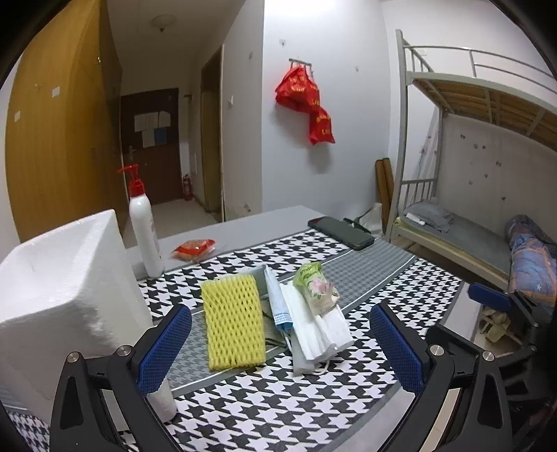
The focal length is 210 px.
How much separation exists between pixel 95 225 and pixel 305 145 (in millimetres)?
1529

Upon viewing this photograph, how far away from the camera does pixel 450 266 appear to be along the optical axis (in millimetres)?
1404

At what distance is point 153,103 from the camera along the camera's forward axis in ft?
8.29

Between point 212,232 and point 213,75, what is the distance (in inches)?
96.83

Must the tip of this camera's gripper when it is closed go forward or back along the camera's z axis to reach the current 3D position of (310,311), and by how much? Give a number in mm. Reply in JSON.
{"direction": "forward", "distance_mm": 113}

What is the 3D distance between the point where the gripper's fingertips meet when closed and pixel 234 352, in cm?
11.9

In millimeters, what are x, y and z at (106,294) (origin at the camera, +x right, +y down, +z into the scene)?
(-113, 34, 102)

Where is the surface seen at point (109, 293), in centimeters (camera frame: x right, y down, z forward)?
(-11.6, 3.5, 10.8)

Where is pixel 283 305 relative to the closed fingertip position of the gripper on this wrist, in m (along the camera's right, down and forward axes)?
(0.004, 0.038, 0.108)

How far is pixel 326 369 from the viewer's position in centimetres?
19.8

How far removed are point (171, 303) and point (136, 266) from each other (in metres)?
0.15

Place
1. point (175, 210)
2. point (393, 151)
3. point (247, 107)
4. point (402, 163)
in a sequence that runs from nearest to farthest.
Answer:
1. point (402, 163)
2. point (247, 107)
3. point (393, 151)
4. point (175, 210)

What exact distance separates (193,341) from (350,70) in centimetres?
212.3

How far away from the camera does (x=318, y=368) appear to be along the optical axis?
20.2 cm

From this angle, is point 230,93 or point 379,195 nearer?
point 230,93

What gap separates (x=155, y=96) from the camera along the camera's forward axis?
2491mm

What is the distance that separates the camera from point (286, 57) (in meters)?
1.07

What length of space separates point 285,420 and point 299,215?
0.53m

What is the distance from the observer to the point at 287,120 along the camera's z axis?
1.29 m

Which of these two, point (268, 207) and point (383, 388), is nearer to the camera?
point (383, 388)

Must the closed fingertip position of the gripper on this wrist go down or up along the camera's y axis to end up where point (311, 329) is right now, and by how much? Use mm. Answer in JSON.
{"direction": "down", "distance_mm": 62}

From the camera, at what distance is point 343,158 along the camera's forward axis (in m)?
1.72

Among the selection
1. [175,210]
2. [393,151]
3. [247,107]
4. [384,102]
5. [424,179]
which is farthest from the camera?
[175,210]

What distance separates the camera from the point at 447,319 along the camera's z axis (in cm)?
24.0

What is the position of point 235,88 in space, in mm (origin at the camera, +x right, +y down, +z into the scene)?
(-364, -1253, 1392)

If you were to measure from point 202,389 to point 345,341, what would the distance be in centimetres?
15.5
